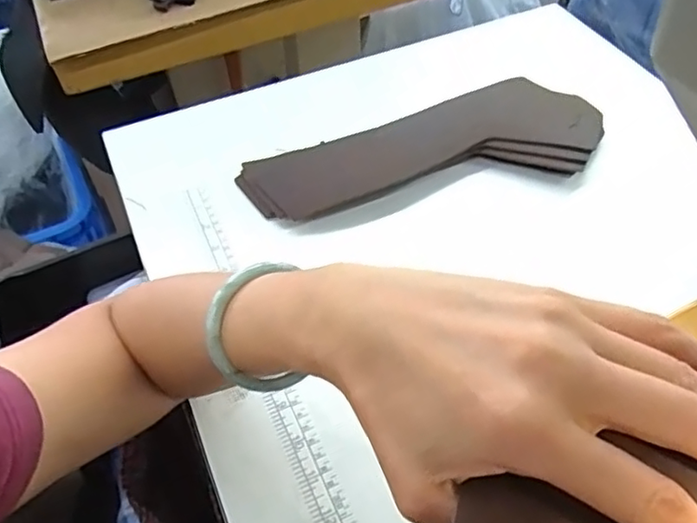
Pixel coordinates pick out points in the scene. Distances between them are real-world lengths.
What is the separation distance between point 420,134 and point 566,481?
40.9 centimetres

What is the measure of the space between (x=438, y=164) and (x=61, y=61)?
41.8 centimetres

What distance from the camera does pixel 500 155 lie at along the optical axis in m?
0.524

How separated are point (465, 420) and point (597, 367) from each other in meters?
0.040

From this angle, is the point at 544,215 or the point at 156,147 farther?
the point at 156,147

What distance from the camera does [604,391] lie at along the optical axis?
167mm

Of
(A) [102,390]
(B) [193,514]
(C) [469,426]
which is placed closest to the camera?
(C) [469,426]

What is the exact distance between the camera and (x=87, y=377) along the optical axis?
1.088 ft

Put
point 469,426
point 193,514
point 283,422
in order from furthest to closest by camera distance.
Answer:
point 193,514 → point 283,422 → point 469,426

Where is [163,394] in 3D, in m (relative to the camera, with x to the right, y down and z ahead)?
(-0.114, 0.082, 0.369)

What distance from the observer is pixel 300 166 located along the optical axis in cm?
51.6

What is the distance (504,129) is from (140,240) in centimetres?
34.9

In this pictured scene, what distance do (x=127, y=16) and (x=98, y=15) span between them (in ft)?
0.120

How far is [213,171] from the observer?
0.600 metres

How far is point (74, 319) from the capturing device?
351mm

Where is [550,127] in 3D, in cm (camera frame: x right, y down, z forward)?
(18.0, -11.9, 53.6)

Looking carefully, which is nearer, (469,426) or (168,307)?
(469,426)

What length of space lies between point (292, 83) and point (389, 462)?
1.613 ft

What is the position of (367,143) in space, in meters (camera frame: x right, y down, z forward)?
(0.017, -0.103, 0.523)

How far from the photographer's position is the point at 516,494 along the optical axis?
176 mm

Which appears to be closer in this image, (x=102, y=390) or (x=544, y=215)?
(x=102, y=390)

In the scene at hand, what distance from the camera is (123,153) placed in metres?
0.583

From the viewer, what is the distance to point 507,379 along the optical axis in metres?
0.168
